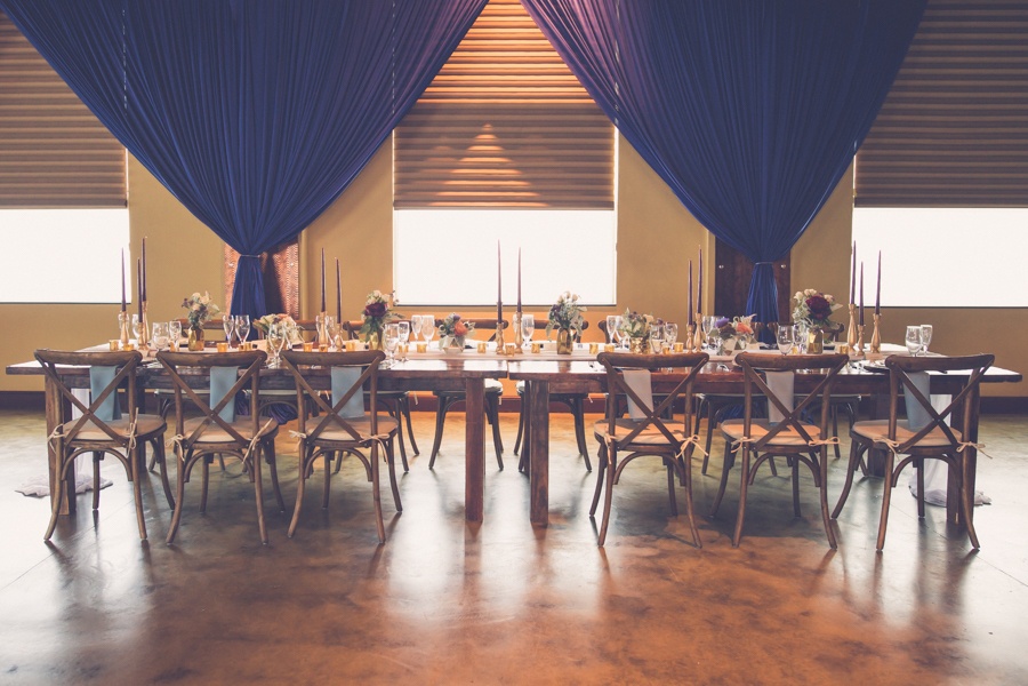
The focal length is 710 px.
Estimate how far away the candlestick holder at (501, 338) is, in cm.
384.8
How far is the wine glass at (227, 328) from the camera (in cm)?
387.9
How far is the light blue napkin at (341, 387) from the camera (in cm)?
321.7
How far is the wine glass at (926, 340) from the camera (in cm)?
362.8
